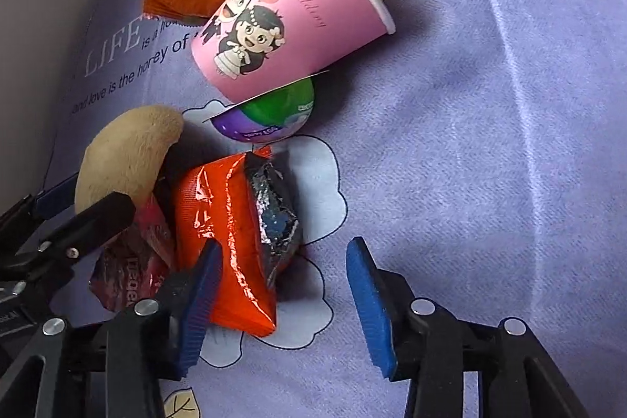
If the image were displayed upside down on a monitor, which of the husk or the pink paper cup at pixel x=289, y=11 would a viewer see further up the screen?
the husk
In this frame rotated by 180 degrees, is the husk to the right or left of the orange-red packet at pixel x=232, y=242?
right
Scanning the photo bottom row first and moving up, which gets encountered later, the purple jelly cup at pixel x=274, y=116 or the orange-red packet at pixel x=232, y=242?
the purple jelly cup
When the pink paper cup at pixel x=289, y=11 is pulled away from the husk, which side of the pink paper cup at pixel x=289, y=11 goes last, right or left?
left
